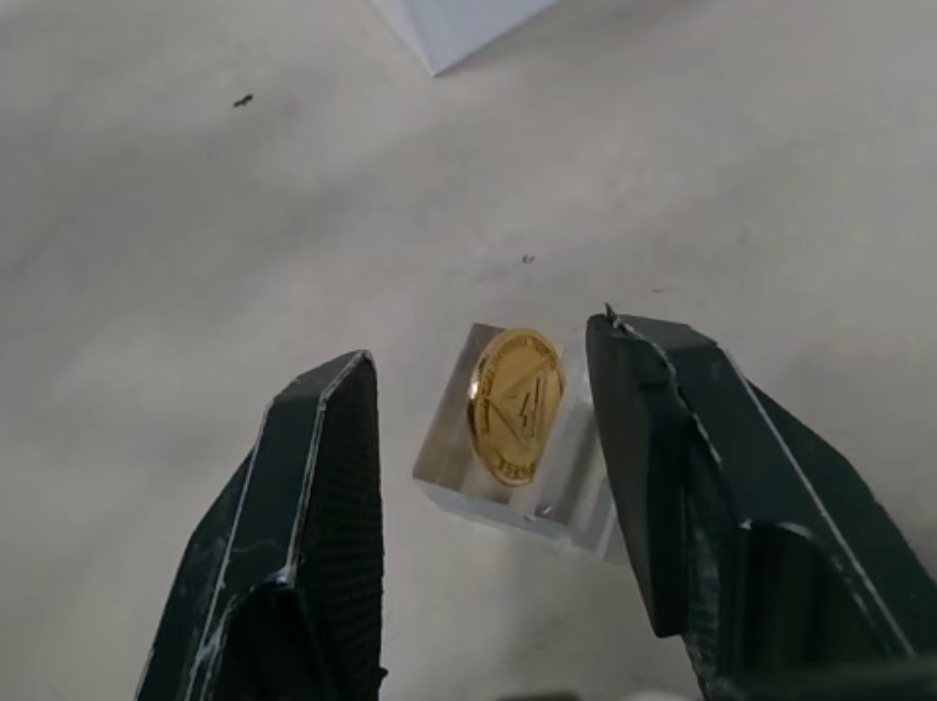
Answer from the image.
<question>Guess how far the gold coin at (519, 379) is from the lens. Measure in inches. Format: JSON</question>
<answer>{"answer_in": 4.3}</answer>
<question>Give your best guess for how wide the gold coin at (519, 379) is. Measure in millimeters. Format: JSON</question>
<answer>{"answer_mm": 13}</answer>
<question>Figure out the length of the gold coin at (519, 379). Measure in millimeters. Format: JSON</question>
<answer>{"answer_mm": 20}</answer>
